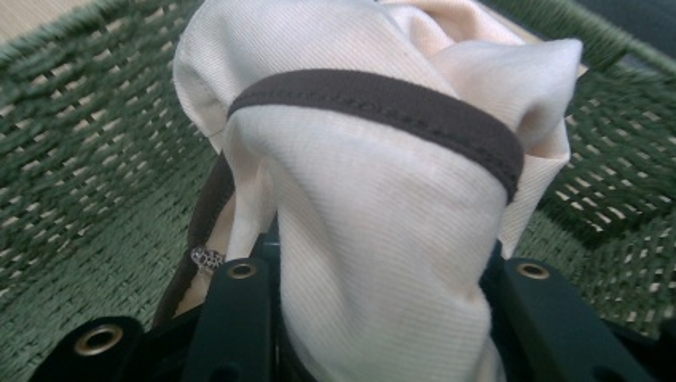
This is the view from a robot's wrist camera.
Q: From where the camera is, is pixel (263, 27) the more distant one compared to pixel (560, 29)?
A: Nope
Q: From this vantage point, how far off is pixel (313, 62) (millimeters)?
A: About 72 mm
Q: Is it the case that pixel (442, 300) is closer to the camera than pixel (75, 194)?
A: Yep
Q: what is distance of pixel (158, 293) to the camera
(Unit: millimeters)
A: About 201 mm
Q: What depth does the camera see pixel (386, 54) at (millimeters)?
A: About 68 mm
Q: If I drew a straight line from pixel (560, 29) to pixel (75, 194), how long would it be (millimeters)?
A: About 265 mm
